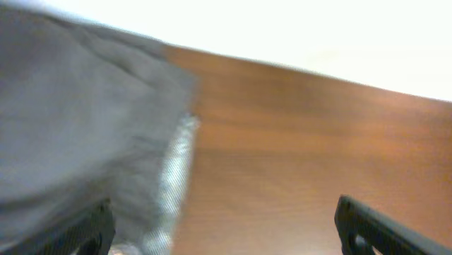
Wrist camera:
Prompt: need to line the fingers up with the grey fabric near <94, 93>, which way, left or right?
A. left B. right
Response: A

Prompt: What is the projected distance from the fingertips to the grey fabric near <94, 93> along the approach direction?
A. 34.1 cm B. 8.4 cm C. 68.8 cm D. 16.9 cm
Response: D

